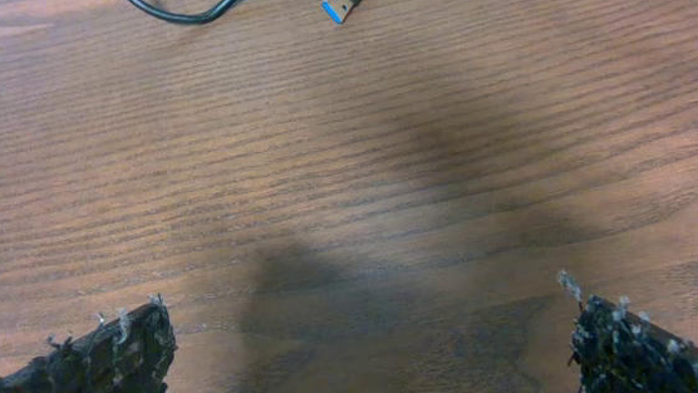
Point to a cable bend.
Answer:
(185, 18)

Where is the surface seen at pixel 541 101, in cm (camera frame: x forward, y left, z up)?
(16.0, -7.7, 3.8)

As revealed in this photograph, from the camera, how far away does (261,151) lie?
16.5cm

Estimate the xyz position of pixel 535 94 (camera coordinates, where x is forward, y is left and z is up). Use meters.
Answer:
(0.162, -0.076, 0.041)

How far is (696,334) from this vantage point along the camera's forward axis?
0.389ft

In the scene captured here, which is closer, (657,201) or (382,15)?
(657,201)

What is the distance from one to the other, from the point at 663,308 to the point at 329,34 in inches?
6.57

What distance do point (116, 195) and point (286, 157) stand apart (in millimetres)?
69

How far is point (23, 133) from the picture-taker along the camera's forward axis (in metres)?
0.18

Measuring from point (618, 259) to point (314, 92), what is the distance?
13.0cm

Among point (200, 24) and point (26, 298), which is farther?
point (200, 24)

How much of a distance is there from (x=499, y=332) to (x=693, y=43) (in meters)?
0.15

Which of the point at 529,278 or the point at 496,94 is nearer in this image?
the point at 529,278

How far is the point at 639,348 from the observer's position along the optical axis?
6.8 cm

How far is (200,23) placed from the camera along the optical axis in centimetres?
20.0

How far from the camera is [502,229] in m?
0.14

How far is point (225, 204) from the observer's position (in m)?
0.16

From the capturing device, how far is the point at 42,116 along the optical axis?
0.610 feet
